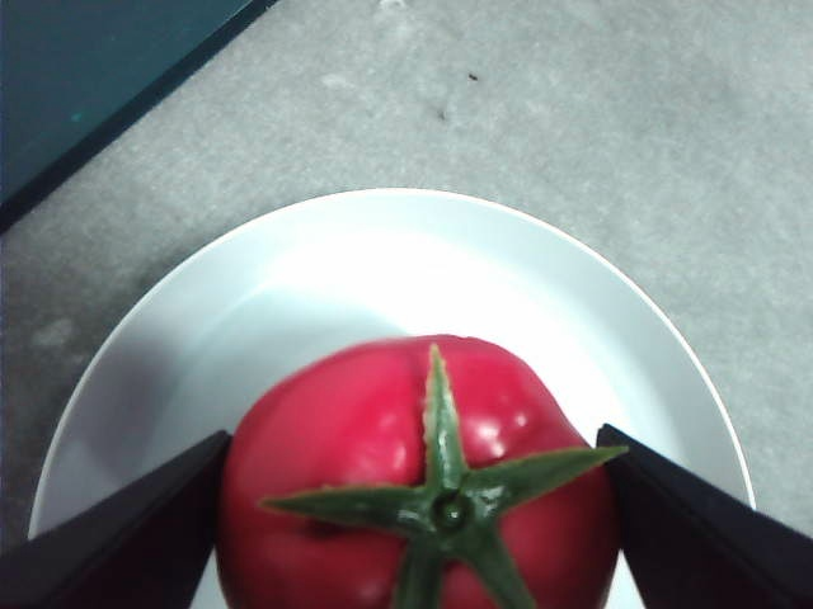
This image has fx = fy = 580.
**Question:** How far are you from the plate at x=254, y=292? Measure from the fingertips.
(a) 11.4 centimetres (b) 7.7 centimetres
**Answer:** (b)

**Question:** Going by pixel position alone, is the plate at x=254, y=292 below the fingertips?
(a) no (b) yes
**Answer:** (a)

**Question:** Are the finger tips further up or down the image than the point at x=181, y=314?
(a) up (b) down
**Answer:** (b)

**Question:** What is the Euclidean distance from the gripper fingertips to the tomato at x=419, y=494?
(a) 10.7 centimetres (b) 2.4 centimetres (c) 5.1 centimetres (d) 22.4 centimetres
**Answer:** (b)

